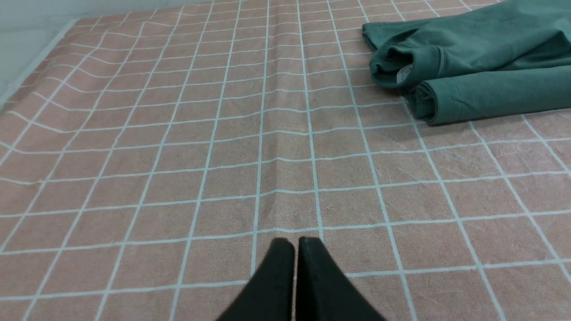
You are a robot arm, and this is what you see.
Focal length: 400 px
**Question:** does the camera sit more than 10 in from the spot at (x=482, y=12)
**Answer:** yes

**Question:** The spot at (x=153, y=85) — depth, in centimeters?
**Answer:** 47.9 cm

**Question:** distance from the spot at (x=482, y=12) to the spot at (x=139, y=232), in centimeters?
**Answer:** 42.7 cm

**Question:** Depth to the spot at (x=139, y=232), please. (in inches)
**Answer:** 11.9 in

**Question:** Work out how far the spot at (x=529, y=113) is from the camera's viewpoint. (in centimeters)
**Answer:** 36.3 cm

